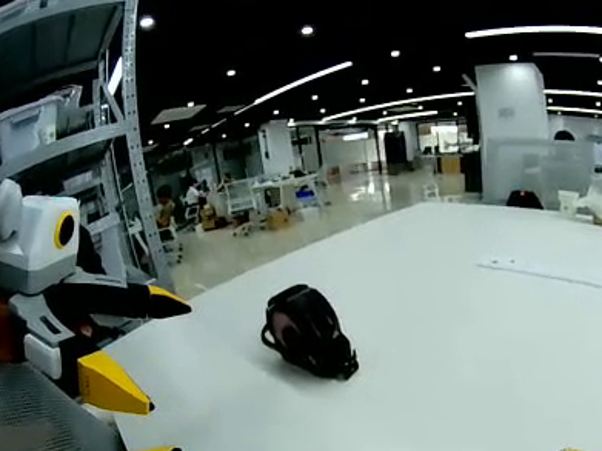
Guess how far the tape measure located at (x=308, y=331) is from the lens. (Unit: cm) 30.3 cm.
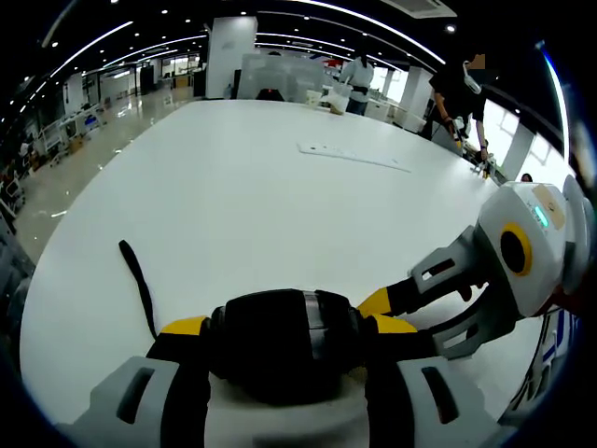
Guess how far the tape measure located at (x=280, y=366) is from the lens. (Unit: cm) 6.0 cm.
